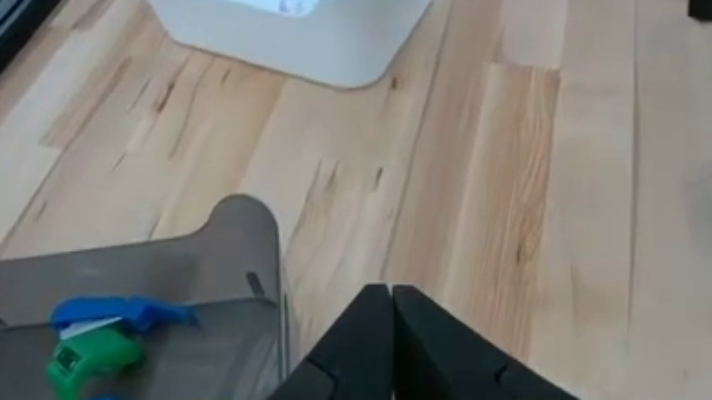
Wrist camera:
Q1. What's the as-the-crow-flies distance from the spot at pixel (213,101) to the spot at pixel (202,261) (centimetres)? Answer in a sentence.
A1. A straight line from the spot at pixel (213,101) to the spot at pixel (202,261) would be 14.9 cm long.

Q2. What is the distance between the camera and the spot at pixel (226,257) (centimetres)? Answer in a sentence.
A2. The z-distance from the camera to the spot at pixel (226,257) is 28.7 cm.

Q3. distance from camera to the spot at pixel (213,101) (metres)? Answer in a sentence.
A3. Along the camera's viewing axis, the spot at pixel (213,101) is 0.401 m out.

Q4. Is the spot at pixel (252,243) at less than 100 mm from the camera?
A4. Nope.

